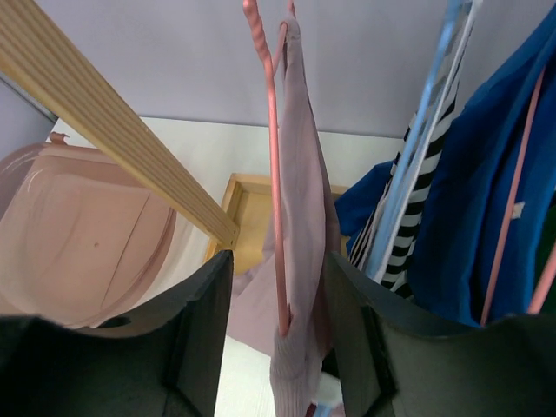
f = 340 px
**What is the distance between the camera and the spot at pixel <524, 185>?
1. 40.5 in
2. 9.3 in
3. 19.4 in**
2

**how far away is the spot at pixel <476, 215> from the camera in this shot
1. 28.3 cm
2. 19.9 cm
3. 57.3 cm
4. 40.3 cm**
1

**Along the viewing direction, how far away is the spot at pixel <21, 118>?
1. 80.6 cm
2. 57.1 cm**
1

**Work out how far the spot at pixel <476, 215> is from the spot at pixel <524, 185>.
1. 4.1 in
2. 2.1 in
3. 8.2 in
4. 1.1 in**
2

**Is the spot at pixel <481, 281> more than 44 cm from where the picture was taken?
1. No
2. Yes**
1

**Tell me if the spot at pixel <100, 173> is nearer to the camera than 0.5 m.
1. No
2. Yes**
1

